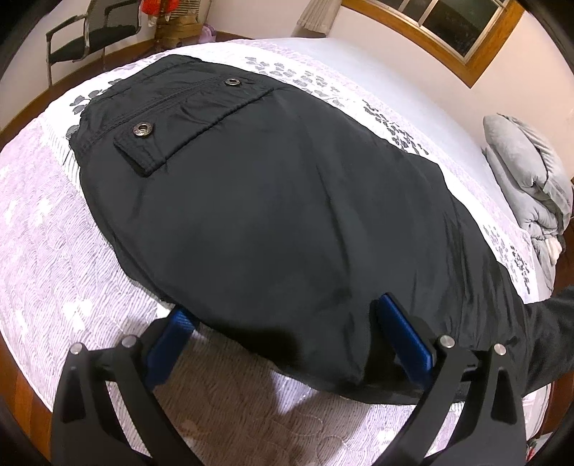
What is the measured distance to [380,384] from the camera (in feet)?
0.286

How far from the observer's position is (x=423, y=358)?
63 mm

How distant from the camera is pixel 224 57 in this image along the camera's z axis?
24.9 cm

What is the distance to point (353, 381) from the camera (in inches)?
3.44

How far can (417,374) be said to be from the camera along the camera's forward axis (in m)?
0.064

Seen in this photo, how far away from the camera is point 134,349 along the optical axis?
0.055m

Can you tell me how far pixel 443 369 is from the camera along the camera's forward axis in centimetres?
5.0
